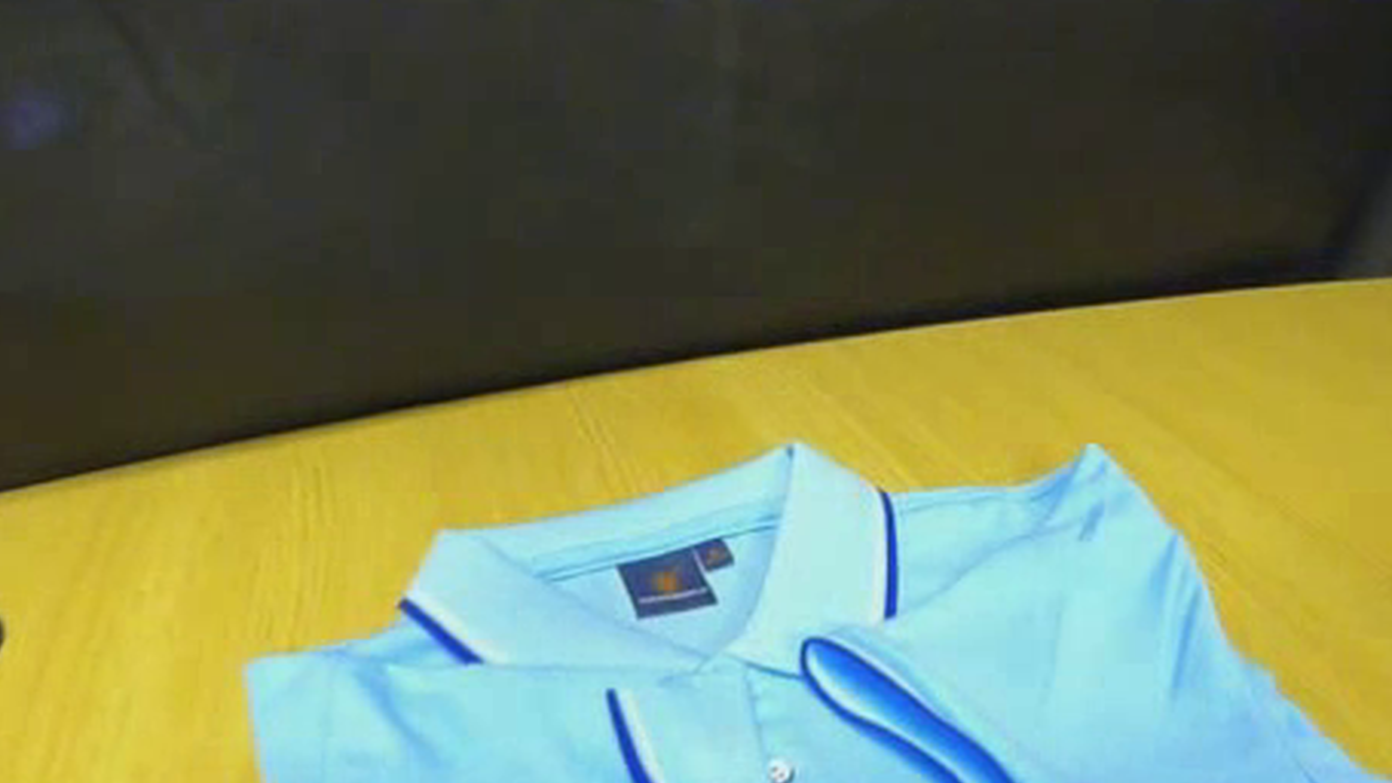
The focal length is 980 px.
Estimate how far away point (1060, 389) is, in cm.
40.2
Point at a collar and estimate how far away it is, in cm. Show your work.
Location: (484, 597)
Edge pixels: (446, 645), (894, 529)
Span in the image = sqrt((894 - 446)**2 + (645 - 529)**2) = 463 px
Actual span ~ 15.7 cm
Depth = focal length * actual span / span in the image = 980 * 15.7 / 463 = 33.2 cm
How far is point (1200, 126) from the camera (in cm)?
42.5
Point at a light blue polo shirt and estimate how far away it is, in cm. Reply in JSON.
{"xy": [934, 705], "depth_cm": 25.5}
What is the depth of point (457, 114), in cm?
35.9
